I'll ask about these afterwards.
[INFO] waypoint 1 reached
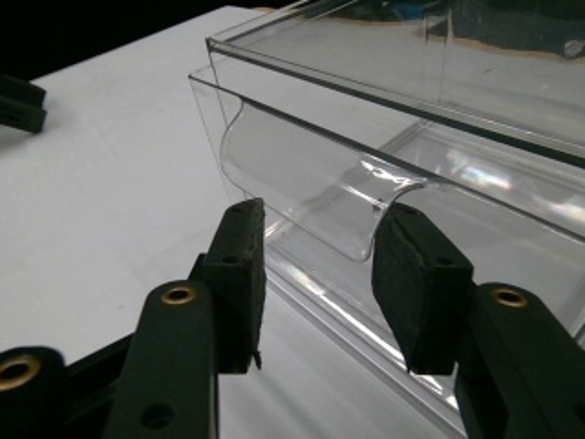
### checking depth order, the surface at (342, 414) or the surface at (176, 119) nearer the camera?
the surface at (342, 414)

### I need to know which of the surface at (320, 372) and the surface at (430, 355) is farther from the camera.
the surface at (320, 372)

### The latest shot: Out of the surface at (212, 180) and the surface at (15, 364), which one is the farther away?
the surface at (212, 180)

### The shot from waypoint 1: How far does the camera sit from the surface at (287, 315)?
204 millimeters

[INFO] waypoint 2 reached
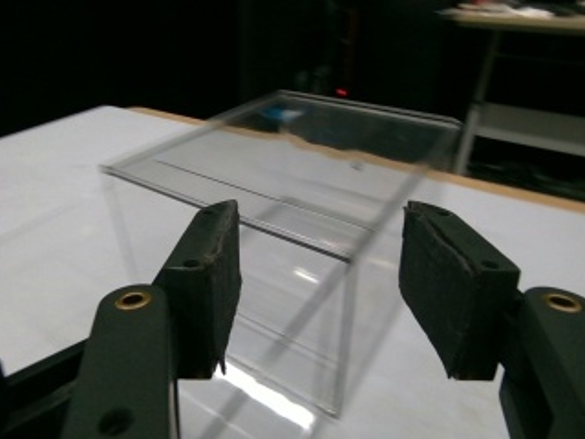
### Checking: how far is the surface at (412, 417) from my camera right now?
227 millimeters

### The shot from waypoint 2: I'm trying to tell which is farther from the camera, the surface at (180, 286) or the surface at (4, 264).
the surface at (4, 264)

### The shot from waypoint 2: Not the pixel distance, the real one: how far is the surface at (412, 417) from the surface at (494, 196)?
296 millimeters

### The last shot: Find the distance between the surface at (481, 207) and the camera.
419 millimeters

